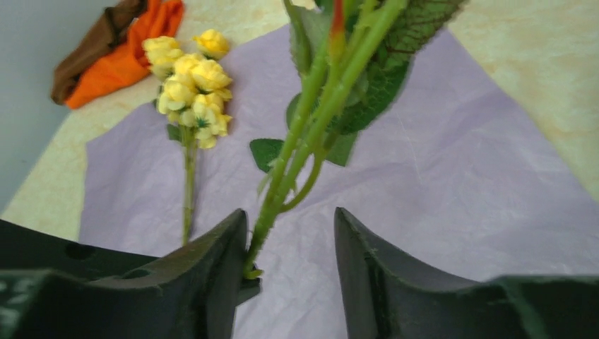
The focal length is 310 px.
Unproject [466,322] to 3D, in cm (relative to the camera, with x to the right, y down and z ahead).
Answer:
(2.3, 2.1, 4.2)

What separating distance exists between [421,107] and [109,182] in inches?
17.31

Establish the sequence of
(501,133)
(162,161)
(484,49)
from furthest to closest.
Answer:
(162,161), (484,49), (501,133)

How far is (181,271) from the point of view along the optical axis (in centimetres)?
7.3

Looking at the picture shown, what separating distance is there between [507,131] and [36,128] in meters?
0.773

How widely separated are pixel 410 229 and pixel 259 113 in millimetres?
227

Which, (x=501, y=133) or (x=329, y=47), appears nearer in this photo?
(x=329, y=47)

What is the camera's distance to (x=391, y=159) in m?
0.296

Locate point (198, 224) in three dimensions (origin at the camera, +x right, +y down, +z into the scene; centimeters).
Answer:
(-12.1, 6.2, 36.2)

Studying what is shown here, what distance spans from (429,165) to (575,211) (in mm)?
109

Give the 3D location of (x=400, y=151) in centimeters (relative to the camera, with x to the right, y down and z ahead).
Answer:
(9.8, -1.9, 29.5)

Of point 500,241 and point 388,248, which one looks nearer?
point 388,248

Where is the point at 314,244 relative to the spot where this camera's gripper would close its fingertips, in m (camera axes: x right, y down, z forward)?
(0.018, 0.050, 0.147)

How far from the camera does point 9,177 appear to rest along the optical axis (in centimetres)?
58.3

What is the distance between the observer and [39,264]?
0.336 feet

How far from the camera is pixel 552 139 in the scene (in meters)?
0.249

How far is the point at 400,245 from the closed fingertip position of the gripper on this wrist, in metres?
0.153

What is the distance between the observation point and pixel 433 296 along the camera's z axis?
0.044 metres

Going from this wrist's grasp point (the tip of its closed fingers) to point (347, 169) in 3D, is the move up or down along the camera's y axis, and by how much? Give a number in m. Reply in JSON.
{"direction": "up", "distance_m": 0.023}

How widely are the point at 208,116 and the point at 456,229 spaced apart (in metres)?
0.299

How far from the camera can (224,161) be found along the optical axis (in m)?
0.380

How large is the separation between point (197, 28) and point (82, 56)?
216 mm

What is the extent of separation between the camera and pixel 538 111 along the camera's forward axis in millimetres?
260

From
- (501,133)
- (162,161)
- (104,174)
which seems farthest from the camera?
(104,174)

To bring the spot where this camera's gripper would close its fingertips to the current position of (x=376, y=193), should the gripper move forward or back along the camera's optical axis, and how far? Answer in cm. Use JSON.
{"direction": "forward", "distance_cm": 14.0}

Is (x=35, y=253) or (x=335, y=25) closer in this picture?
(x=335, y=25)

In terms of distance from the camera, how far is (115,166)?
0.461 metres
